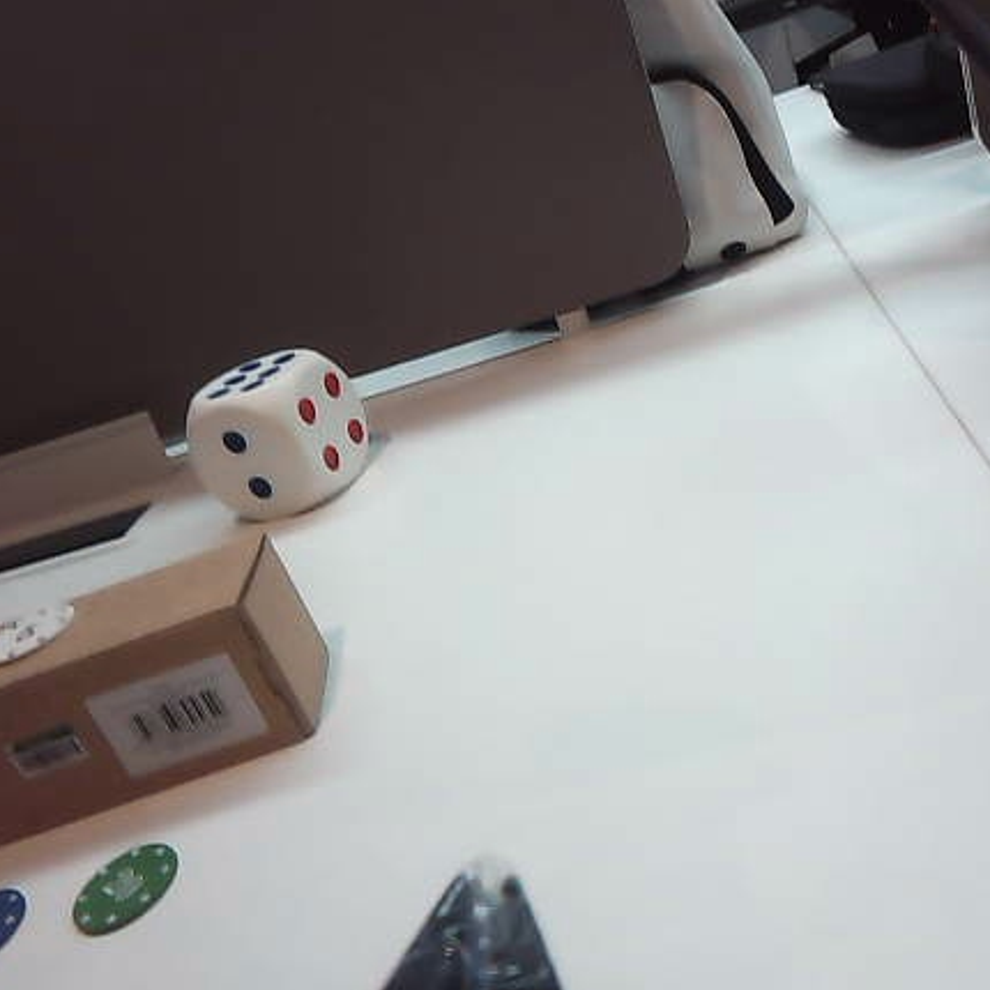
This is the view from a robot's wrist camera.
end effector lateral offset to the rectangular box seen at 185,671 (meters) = 0.151 left
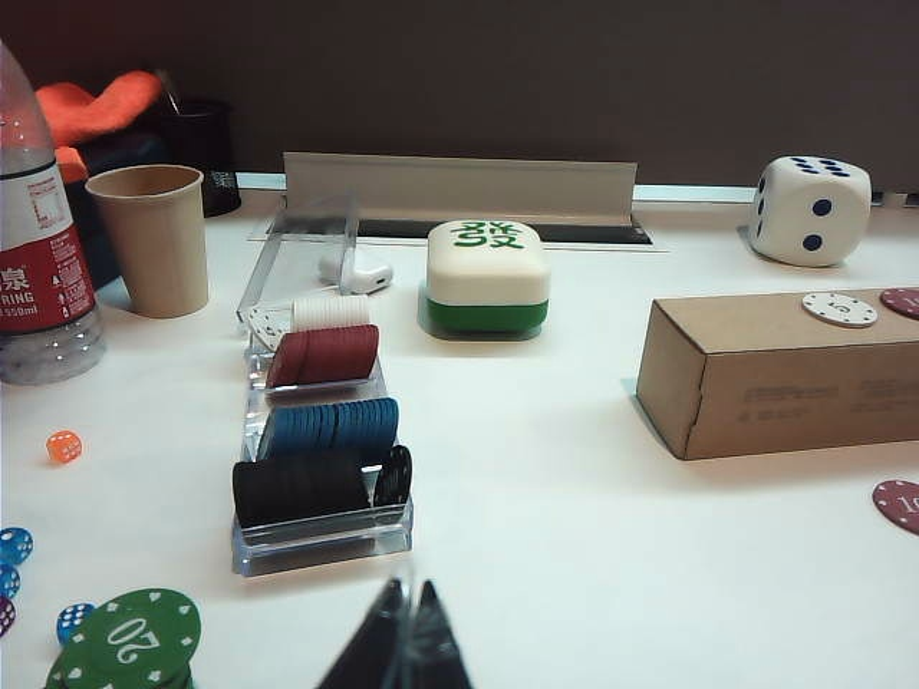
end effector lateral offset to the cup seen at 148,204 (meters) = 0.202 left
